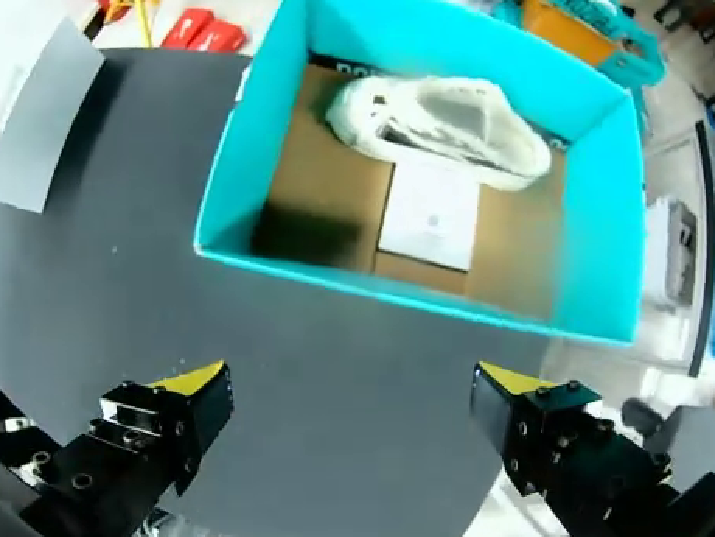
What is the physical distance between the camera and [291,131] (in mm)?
368

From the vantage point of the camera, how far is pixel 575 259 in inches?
13.88

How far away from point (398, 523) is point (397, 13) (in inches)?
24.89

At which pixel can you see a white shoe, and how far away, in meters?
[439, 125], 0.290 meters

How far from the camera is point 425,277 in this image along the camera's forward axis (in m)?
0.378

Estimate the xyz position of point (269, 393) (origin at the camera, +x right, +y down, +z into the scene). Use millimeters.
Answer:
(-103, 147, 358)

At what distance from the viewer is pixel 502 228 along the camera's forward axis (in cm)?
38.5

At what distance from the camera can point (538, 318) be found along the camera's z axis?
383 mm

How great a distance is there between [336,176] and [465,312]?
22.3cm

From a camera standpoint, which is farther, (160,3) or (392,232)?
(160,3)

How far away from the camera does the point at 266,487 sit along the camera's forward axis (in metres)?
0.350

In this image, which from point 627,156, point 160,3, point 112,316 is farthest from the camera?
point 160,3

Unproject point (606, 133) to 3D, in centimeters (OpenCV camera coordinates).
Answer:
(31.2, -16.4, 29.5)

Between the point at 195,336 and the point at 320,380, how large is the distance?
6.27 inches

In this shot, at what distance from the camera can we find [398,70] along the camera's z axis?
34.6 cm

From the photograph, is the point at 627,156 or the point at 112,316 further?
the point at 112,316

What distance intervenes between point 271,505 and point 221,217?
0.377 meters

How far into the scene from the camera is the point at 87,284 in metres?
0.343

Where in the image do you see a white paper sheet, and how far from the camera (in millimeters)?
(431,212), 380 millimeters
